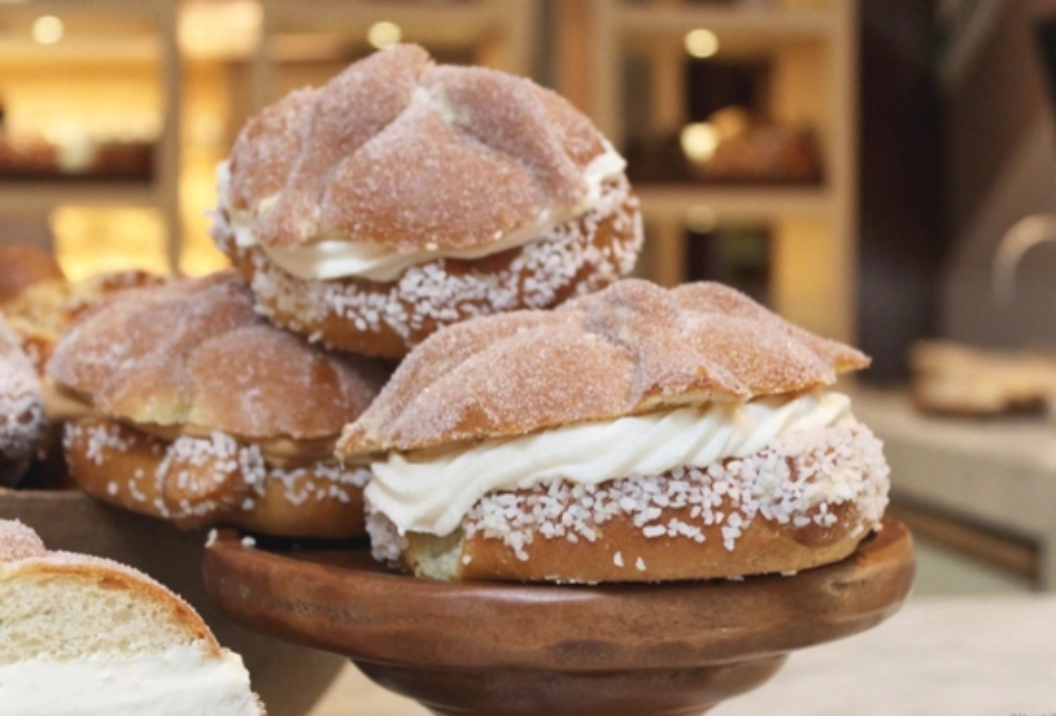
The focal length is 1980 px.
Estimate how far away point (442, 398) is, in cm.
46.3
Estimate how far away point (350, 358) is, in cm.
54.7
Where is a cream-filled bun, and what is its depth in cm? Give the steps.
Pixel: (619, 446)
Edges: (342, 453), (872, 438)
Size in the image = sqrt((872 - 342)**2 + (453 - 438)**2) = 530 px
Physical size ~ 12.2 cm
Distance = focal length * physical size / size in the image = 1980 * 12.2 / 530 = 45.6 cm
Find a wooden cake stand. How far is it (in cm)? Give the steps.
Pixel: (557, 628)
Edges: (212, 594), (886, 617)
Size in the image = sqrt((886 - 212)**2 + (617 - 594)**2) = 674 px
Physical size ~ 15.4 cm
Distance = focal length * physical size / size in the image = 1980 * 15.4 / 674 = 45.2 cm
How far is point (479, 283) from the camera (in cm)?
52.4
